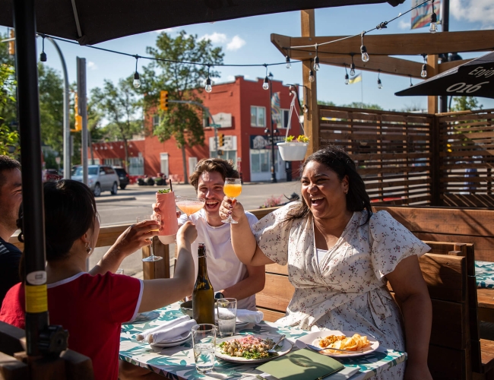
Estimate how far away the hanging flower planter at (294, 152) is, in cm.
491.0
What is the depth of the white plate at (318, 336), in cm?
186.6
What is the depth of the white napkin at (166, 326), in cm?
199.0
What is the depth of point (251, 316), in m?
2.12
